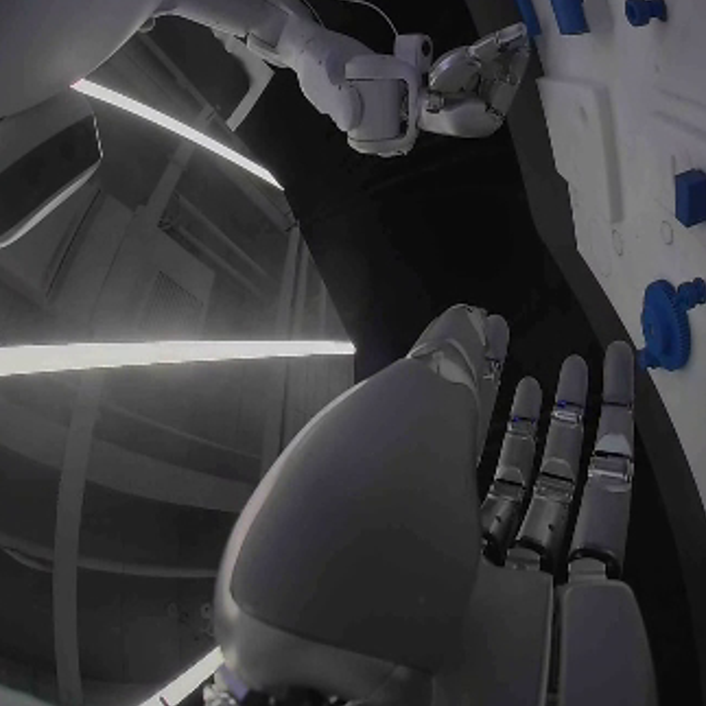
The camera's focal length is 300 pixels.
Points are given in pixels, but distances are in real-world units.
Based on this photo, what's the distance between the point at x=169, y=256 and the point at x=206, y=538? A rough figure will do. approx 170 cm
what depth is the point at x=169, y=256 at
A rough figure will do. The camera is 197 cm from the point at x=169, y=256.
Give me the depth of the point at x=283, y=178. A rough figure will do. Somewhere near 146 cm.
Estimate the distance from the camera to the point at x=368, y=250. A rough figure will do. I'd estimate 138 cm.
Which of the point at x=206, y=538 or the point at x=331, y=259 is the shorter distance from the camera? The point at x=331, y=259.
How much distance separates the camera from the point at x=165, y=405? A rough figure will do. Roughly 185 cm.
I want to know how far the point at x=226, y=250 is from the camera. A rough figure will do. 241 cm, roughly.
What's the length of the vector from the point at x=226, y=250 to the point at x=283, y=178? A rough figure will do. 120 cm
